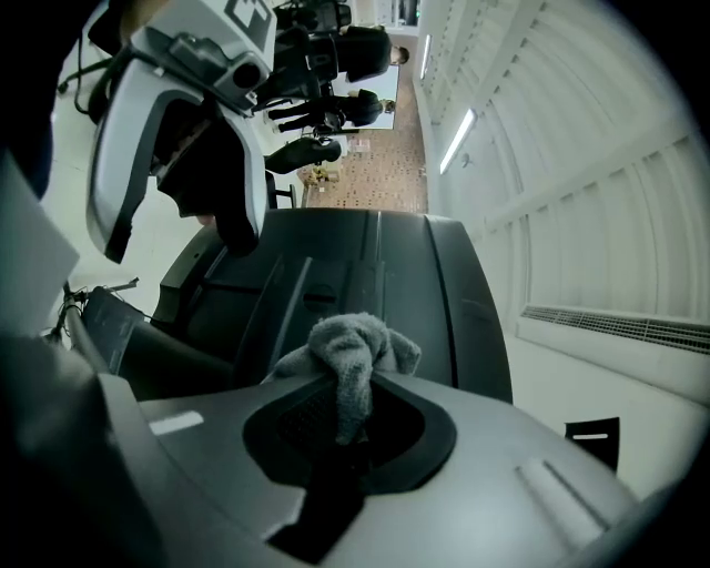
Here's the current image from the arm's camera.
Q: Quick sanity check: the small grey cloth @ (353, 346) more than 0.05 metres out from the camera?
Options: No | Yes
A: Yes
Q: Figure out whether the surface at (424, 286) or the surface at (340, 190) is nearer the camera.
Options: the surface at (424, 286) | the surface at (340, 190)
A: the surface at (424, 286)
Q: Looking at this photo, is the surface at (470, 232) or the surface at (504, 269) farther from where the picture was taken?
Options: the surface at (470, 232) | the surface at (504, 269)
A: the surface at (470, 232)
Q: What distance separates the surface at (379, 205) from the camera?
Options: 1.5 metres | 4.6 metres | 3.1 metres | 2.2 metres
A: 3.1 metres
